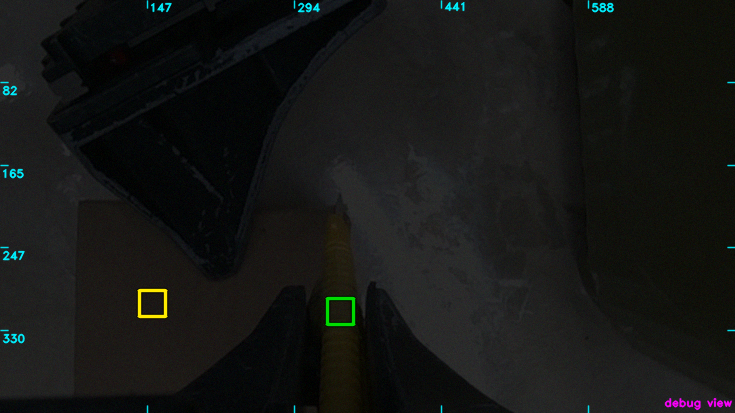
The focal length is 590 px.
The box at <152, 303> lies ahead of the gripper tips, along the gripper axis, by 4 cm.
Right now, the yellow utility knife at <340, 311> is 2 cm from the gripper tips.
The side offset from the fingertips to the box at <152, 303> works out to 7 cm left.
